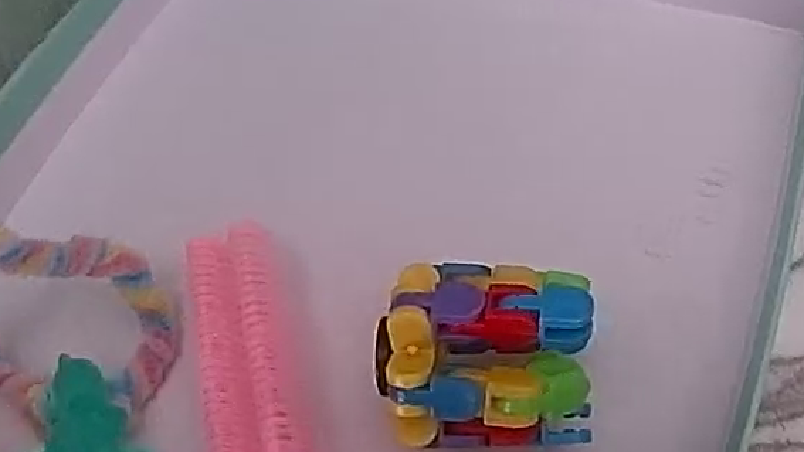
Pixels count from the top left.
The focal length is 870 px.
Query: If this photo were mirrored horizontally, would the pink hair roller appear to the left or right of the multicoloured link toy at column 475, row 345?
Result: Right
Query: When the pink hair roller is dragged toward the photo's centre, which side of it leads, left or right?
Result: Right
